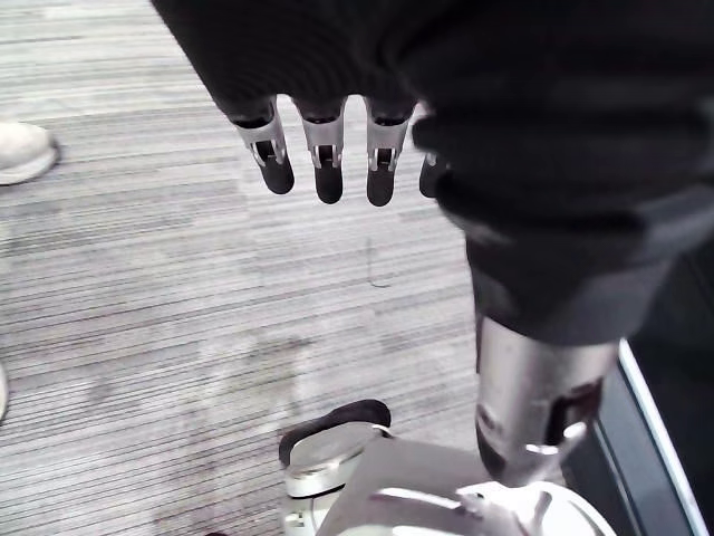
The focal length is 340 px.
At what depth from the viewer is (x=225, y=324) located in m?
0.592

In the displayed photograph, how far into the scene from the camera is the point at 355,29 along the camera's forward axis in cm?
6.3

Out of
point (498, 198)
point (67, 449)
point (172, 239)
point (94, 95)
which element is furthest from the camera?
point (94, 95)

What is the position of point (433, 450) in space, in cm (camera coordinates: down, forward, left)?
(10.9, 21.4, -4.2)

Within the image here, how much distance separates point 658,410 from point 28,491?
36.75 inches

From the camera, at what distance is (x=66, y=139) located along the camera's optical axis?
0.668 meters

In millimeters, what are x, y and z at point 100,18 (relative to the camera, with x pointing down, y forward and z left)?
(-615, 788, 632)

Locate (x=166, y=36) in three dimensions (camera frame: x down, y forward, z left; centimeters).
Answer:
(-57.2, 79.7, 47.5)

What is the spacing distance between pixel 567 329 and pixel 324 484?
0.850ft

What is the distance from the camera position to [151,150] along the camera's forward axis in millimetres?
687

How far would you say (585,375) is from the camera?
0.265 ft

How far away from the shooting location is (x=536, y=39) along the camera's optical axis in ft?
0.157

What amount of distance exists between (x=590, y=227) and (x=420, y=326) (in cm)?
59.6

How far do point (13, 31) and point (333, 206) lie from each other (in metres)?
0.843

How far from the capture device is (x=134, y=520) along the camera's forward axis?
483 mm

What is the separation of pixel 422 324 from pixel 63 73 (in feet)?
3.064

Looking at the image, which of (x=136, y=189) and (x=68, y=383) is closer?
(x=68, y=383)

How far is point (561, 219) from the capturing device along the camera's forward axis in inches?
2.37

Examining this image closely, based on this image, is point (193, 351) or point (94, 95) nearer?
point (193, 351)

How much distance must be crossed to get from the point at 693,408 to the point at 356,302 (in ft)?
1.858

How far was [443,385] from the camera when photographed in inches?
24.05

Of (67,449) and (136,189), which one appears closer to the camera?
(67,449)

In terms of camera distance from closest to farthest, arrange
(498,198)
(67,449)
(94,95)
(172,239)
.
1. (498,198)
2. (67,449)
3. (172,239)
4. (94,95)
